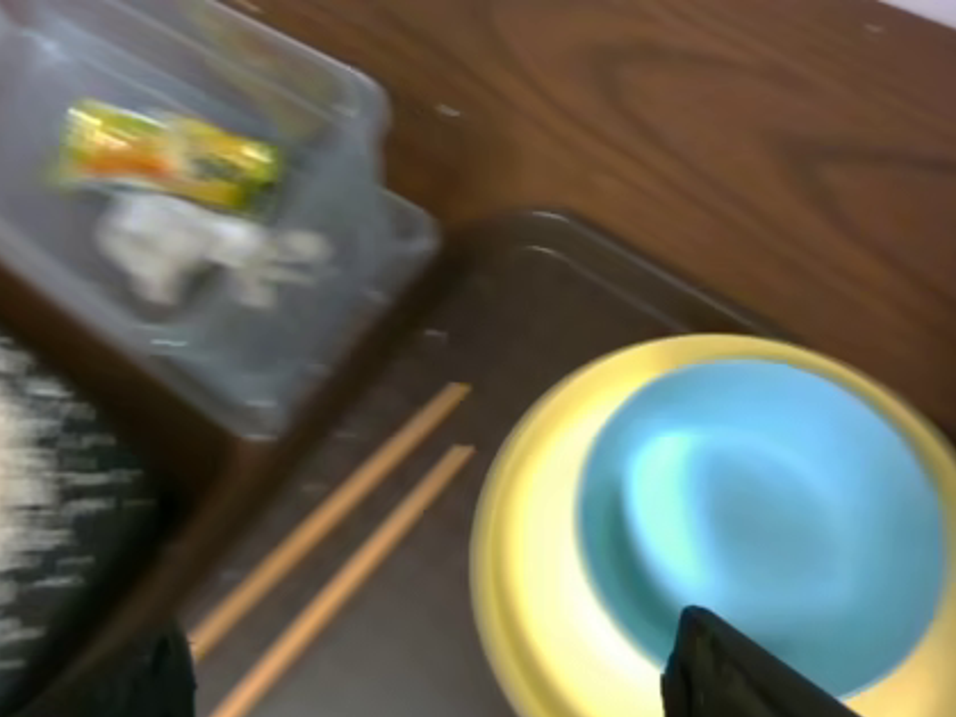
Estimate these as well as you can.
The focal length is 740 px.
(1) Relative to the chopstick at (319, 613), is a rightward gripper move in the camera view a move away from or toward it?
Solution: Away from
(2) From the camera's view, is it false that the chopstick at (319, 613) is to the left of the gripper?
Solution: No
